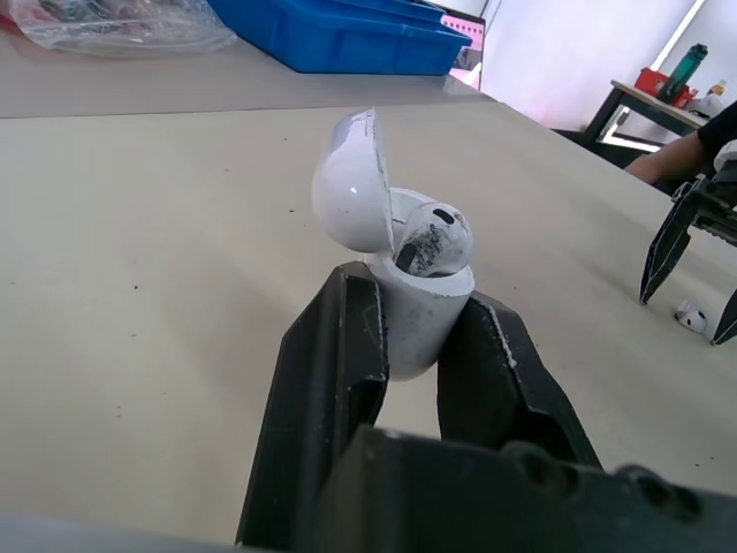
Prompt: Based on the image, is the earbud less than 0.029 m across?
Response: Yes

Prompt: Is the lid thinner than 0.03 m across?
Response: Yes

